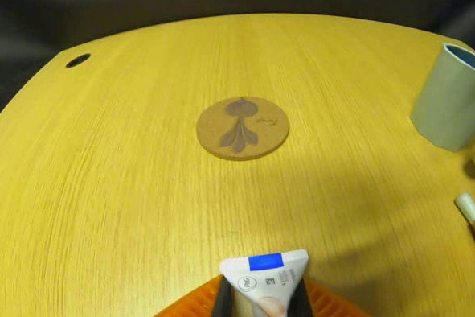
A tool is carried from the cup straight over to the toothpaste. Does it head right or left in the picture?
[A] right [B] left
B
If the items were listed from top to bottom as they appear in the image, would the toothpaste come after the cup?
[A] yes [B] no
A
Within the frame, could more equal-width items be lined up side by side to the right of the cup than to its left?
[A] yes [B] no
B
